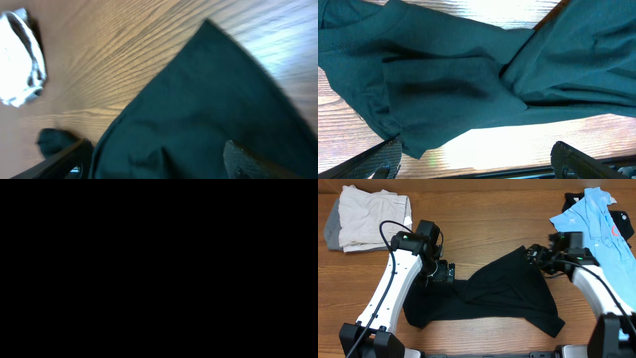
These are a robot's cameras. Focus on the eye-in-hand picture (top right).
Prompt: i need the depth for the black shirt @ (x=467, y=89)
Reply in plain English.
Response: That's 21 cm.

